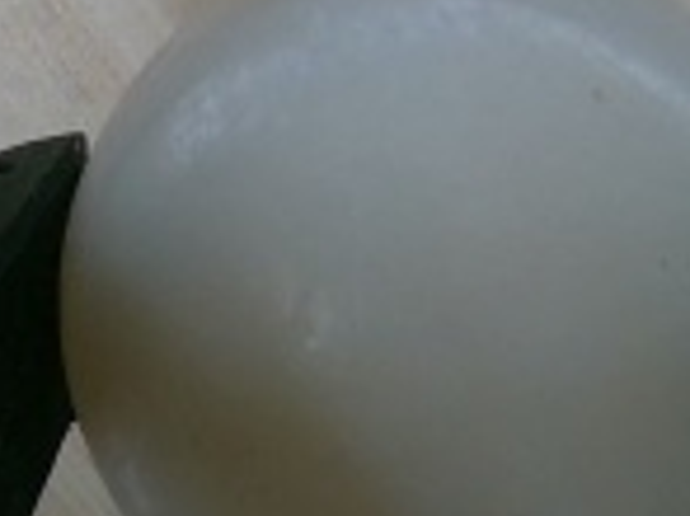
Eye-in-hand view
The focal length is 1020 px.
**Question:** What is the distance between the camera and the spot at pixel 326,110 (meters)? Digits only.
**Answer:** 0.075

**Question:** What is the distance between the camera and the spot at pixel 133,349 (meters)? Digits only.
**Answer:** 0.084

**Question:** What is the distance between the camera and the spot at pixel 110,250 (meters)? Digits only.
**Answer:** 0.082

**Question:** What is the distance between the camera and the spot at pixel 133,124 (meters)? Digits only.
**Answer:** 0.079

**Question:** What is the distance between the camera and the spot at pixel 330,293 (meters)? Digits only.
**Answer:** 0.079

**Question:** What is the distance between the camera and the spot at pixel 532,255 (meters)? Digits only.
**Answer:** 0.078

